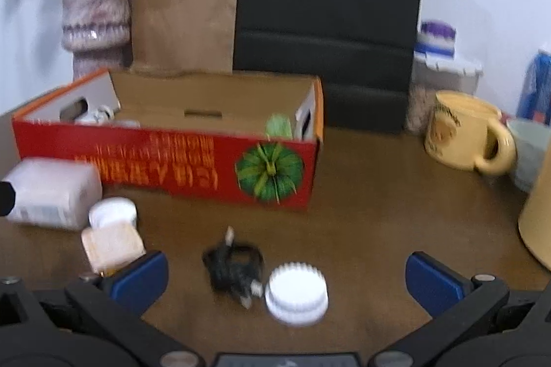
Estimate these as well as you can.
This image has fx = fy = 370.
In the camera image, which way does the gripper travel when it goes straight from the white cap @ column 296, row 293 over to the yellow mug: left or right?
Right.
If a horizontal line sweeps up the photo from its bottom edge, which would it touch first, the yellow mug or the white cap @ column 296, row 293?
The white cap.
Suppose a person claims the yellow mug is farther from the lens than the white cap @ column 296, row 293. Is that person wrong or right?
Right.
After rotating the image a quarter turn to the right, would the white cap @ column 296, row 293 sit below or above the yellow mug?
Above.
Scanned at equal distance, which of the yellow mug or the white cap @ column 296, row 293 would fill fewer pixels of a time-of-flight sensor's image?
The white cap.
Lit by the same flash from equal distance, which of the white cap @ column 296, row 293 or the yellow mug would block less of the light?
The white cap.
